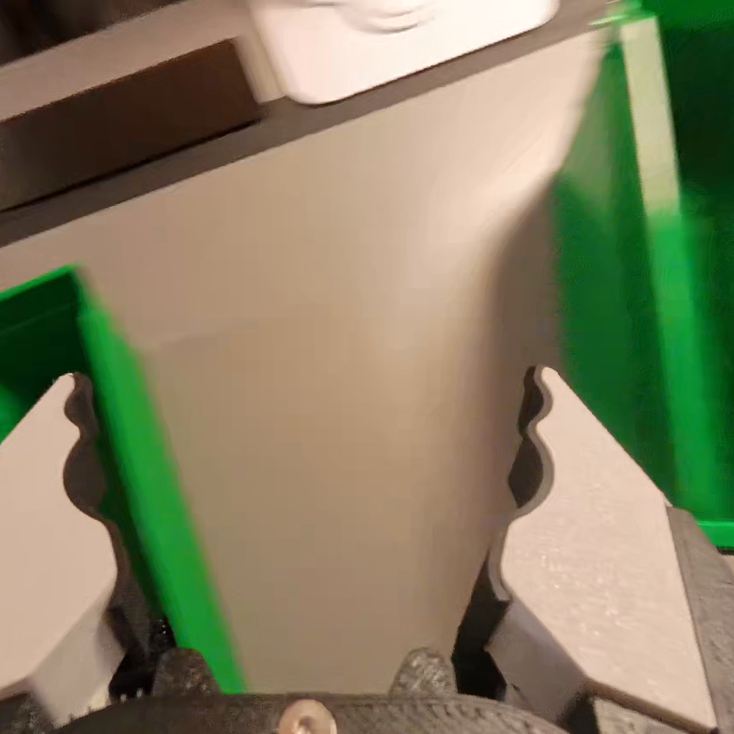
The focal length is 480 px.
Query: Between pixel (299, 252) and pixel (374, 637), which is further from where the shot was taken? Return JSON.
Result: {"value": "pixel (299, 252)"}
Query: Determine whether pixel (229, 547) is positioned farther from the camera than pixel (251, 124). Return JSON.
Result: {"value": false}
Query: Pixel (446, 494) or pixel (57, 114), which one's closer? Return JSON.
Result: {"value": "pixel (446, 494)"}
Query: Depth estimate for pixel (563, 127), please. Answer in cm. Roughly is fine. Return JSON.
Result: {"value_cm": 42}
